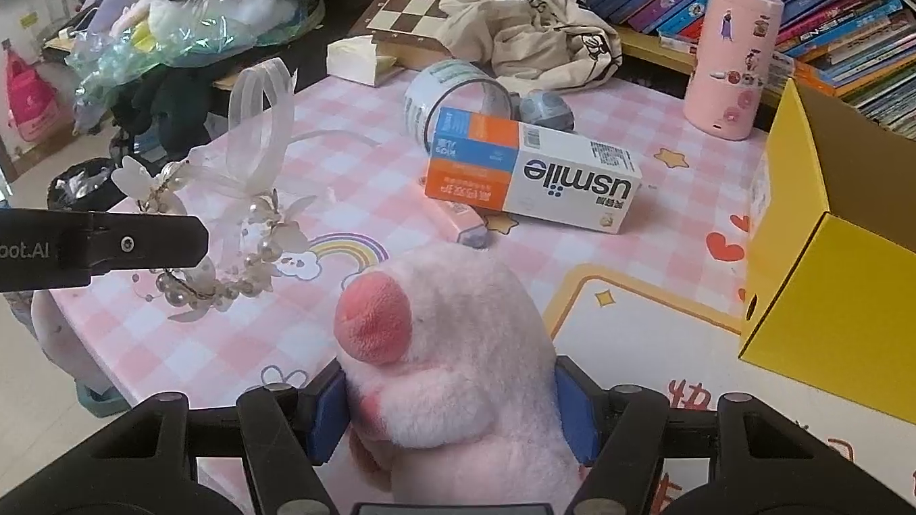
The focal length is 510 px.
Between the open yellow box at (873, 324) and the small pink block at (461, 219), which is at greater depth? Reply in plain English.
The small pink block is the farther one.
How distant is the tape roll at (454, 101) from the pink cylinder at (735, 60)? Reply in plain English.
That's roughly 30.4cm.
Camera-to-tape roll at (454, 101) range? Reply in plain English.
Maybe 37.3cm.
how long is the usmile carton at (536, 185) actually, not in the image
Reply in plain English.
It measures roughly 15.0cm.
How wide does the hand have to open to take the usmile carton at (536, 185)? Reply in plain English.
Around 6.5cm across.
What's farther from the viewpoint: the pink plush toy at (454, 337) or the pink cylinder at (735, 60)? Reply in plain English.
the pink cylinder
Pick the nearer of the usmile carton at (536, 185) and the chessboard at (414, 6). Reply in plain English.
I'd say the usmile carton.
